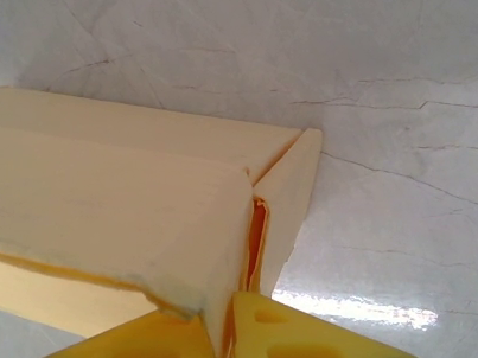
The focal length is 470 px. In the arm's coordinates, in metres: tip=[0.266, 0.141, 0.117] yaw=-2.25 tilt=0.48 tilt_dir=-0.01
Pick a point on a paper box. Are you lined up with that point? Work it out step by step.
Paper box: pixel (70, 213)
Where the gripper would land: (300, 204)
Offset right in the picture ≈ -0.021 m
Offset up in the picture ≈ 0.024 m
Picture right, in the arm's axes = (cos(yaw), sin(yaw)) = (cos(-2.25), sin(-2.25)) = (-0.628, -0.778)
Picture up, in the arm's axes = (-sin(yaw), cos(yaw)) = (0.778, -0.628)
Move = offset right * picture right + offset up * picture up = -0.021 * (-0.628, -0.778) + 0.024 * (0.778, -0.628) = (0.032, 0.001) m
New position = tip + move = (0.266, 0.141) + (0.032, 0.001) = (0.298, 0.142) m
Length of the move = sqrt(0.032^2 + 0.001^2) = 0.032 m
Lined up (within 0.02 m)? 0.032 >= 0.02, so no
